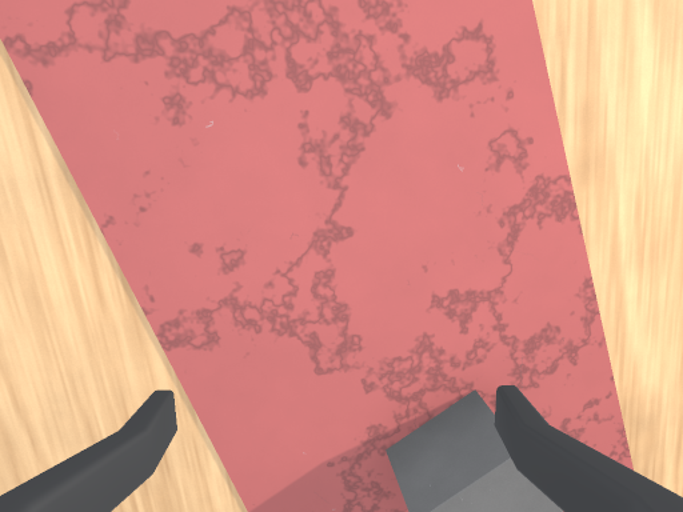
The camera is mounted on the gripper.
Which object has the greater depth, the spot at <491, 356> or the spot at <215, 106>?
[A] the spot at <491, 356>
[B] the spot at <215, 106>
A
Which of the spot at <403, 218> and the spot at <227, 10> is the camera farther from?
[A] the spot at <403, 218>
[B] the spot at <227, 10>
A
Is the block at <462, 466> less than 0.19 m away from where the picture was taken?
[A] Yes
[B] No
B
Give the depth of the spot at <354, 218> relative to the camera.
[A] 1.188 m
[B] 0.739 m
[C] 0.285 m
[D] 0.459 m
C
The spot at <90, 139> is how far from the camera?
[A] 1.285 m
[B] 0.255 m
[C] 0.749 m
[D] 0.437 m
B
